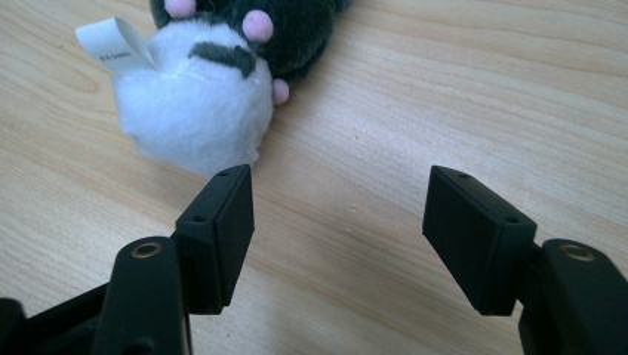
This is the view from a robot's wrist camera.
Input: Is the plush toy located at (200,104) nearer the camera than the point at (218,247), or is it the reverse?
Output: the point at (218,247)
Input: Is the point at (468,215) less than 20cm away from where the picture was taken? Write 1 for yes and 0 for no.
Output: 1
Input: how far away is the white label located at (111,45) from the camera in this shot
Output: 8.6cm
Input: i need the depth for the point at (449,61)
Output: 15.2cm
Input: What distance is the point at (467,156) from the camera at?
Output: 14.0cm
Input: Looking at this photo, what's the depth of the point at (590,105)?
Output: 14.4cm
